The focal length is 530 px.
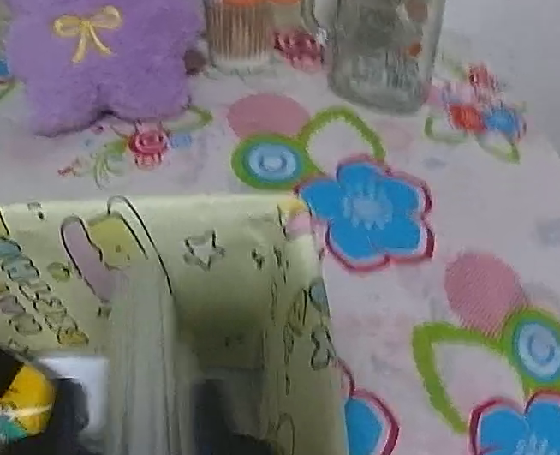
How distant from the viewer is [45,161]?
326mm

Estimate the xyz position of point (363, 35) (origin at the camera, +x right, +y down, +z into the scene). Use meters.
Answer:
(0.062, -0.129, 0.343)

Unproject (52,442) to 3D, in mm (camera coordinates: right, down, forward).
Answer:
(-39, 39, 83)

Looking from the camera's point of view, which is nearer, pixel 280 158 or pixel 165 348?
pixel 165 348

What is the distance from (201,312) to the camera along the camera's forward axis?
0.637 ft

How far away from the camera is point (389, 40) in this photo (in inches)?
13.29

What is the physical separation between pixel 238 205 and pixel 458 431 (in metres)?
0.145

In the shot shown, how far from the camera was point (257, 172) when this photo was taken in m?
0.325

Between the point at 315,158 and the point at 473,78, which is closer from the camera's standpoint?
the point at 315,158

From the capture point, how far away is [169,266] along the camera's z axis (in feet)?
0.579

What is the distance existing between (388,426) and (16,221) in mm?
172

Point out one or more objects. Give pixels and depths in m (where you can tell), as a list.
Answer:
- box (52, 260): 0.169 m
- clear plastic bag (146, 448)

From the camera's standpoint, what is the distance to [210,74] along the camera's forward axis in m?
0.403

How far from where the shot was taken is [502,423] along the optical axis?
22.1cm

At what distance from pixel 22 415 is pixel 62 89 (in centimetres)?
22.6

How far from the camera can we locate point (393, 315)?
258 mm

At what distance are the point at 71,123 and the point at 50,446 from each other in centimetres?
29.8

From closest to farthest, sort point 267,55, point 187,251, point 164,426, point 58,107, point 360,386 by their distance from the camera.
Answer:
point 164,426
point 187,251
point 360,386
point 58,107
point 267,55
